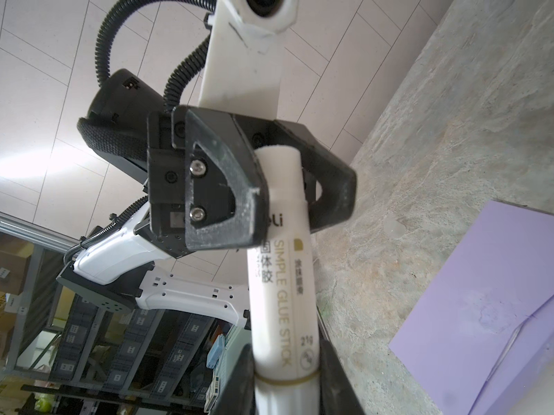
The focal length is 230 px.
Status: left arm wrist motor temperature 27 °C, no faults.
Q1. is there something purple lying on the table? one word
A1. Yes

Q2. So which is further, the spot at pixel (x=525, y=345) or the spot at pixel (x=294, y=241)?
A2. the spot at pixel (x=525, y=345)

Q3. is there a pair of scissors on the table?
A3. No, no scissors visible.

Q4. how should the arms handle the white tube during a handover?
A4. Make sure one gripper holds it firmly before the other lets go, and keep the grip light enough not to crush it.

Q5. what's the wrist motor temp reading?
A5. The wrist motor is at 27 °C.

Q6. what depth is the glue stick at (x=282, y=287) at
In centimeters, please.
A6. 7.5 centimeters

